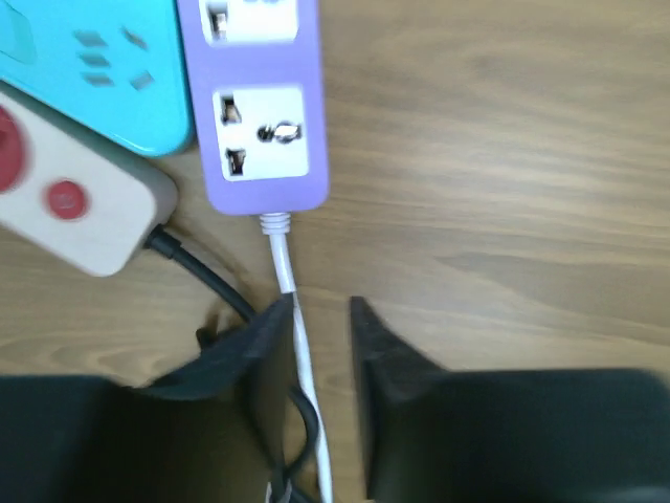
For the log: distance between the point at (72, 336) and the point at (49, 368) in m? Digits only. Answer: 0.023
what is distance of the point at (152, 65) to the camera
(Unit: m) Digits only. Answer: 0.150
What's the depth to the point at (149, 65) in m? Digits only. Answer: 0.150
